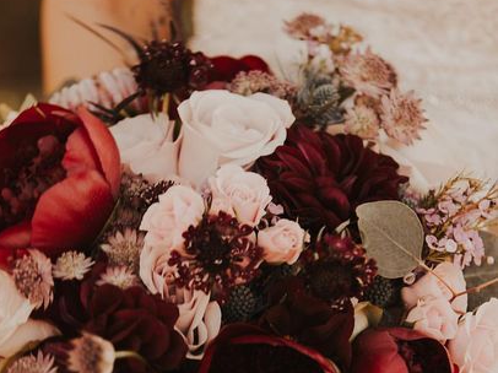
pixel (497, 119) distance to camera: 83.3 centimetres
distance from camera to the blush pink rose at pixel (172, 217): 53.9 centimetres
pixel (287, 210) camera depth: 57.2 centimetres
